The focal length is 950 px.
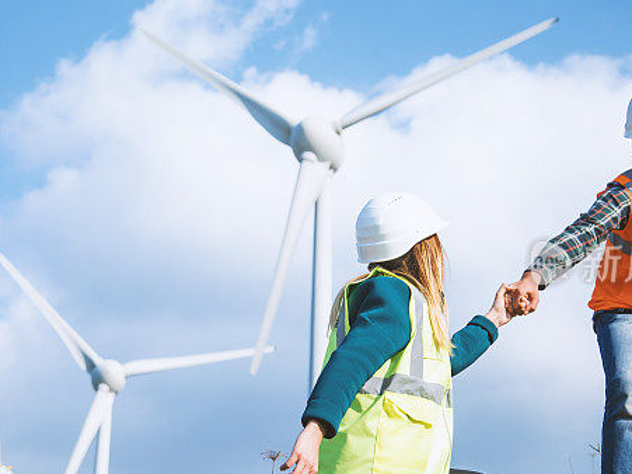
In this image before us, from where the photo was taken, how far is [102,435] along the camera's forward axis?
20.7 m

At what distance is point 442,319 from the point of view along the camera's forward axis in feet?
11.9

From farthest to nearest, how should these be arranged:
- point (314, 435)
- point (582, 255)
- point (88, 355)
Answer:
point (88, 355) > point (582, 255) > point (314, 435)

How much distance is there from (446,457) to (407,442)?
274mm

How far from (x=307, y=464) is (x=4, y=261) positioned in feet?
62.6

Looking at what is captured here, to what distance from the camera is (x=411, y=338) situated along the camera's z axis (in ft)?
11.3

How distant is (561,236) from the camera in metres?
5.18

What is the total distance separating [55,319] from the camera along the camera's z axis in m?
20.3

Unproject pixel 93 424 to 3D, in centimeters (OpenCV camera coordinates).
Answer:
(-489, 411, 2065)

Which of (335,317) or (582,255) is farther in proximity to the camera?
(582,255)

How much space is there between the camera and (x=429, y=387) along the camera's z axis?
342 centimetres

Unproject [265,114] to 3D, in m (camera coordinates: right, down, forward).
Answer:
(-0.84, -2.02, 15.76)

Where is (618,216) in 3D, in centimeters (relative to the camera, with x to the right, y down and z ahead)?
(164, -11, 525)

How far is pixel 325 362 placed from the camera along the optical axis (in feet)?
11.0

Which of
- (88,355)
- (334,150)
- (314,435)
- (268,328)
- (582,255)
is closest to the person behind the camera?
(314,435)

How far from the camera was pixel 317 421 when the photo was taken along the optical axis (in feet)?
10.1

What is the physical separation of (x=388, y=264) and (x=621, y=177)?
219cm

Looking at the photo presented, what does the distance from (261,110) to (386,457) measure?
42.3 feet

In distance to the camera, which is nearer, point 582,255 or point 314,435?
point 314,435

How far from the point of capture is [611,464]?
485 cm

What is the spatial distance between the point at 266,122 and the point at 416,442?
42.1 feet

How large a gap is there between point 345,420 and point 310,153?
39.2 feet
